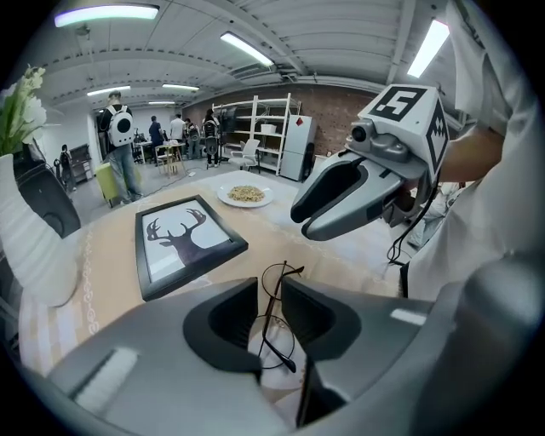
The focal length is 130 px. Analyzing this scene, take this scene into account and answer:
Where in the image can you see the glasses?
[269,315]

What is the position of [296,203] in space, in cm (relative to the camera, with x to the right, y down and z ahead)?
(3.5, -1.1, 14.3)

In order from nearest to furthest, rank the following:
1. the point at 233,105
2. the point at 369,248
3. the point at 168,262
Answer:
the point at 168,262 < the point at 369,248 < the point at 233,105

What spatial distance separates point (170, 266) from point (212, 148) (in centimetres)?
337.6

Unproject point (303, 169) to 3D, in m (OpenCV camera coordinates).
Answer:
(0.886, -1.052, 2.879)

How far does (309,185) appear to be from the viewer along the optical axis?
0.151m

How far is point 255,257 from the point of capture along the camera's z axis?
0.597 ft

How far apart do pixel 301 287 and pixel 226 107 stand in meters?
4.533

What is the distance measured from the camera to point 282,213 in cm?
29.2

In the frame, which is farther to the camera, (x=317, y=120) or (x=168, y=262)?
(x=317, y=120)

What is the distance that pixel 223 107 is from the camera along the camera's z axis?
3.107m

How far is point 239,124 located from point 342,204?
13.709 ft

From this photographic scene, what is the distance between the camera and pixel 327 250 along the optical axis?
208 mm

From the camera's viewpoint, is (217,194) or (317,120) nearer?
(217,194)

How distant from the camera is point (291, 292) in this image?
8.4 cm

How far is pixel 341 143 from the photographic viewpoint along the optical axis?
95.14 inches

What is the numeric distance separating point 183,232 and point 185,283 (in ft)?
0.290

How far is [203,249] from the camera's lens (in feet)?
0.556
